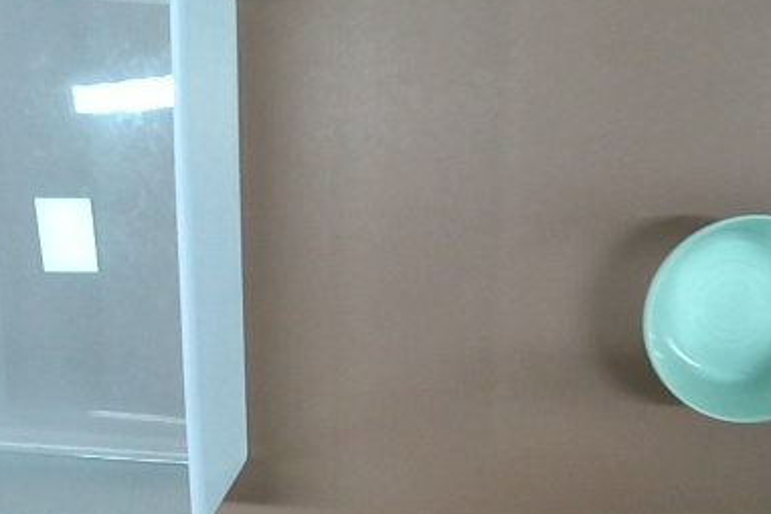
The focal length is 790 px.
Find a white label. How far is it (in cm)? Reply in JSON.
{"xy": [67, 249], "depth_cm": 48.8}
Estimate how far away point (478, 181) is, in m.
0.472
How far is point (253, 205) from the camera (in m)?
0.479
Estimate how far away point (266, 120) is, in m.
0.467
